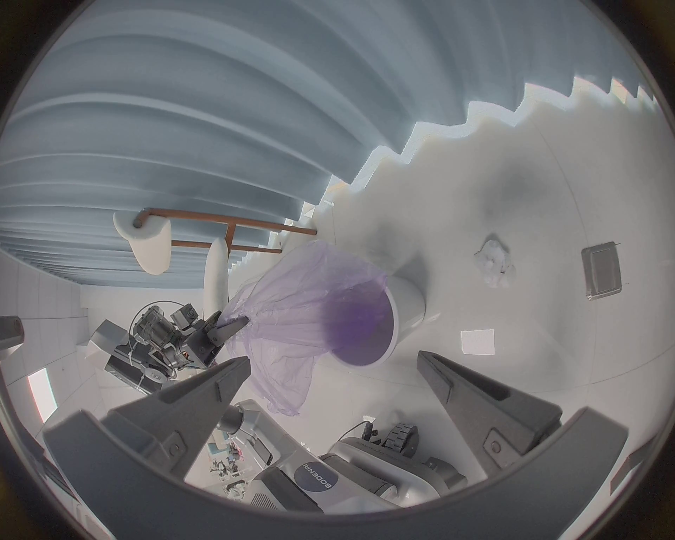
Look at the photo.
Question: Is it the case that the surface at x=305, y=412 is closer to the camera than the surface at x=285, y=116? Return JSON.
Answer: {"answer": false}

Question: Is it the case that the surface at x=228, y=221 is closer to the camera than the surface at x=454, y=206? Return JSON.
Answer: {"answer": false}

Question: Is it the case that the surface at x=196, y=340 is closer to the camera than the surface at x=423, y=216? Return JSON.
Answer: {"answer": true}

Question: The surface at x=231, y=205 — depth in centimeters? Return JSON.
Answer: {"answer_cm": 68.2}

